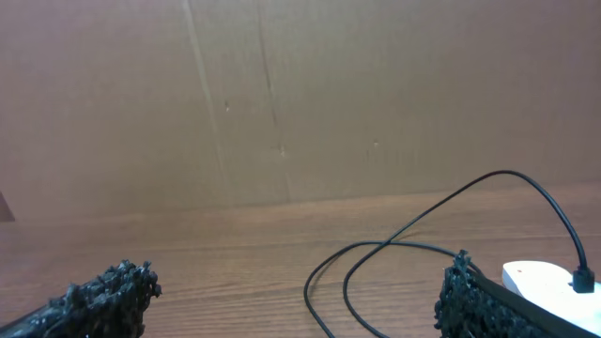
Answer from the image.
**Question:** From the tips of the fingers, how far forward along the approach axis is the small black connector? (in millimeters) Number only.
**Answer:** 129

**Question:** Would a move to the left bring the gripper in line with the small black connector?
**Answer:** no

